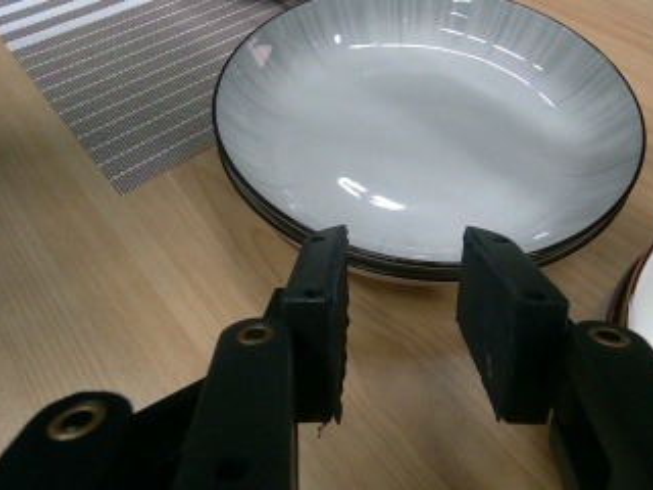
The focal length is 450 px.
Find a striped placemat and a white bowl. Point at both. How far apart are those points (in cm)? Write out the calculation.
Striped placemat: at (121, 58), depth ≈ 26.4 cm
White bowl: at (423, 117), depth ≈ 22.1 cm
Offset in the image plane ≈ 18.1 cm
Depth offset = 26.4 - 22.1 = 4.3 cm
Distance = sqrt(offset in the image plane^2 + depth offset^2) = sqrt(18.1^2 + 4.3^2) = 18.6 cm
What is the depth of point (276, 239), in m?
0.191
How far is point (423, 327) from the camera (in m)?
0.169
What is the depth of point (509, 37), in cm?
23.2
